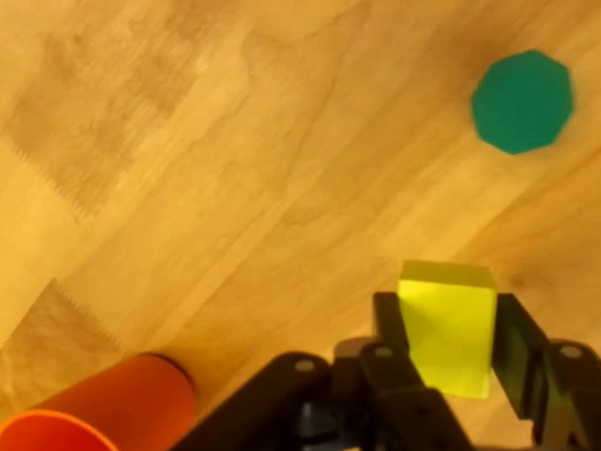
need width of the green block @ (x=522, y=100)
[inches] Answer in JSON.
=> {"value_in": 1.4}
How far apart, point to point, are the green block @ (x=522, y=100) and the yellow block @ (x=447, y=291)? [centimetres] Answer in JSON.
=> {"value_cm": 9.9}
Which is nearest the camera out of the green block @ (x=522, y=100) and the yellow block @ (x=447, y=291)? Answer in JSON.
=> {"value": "yellow block"}
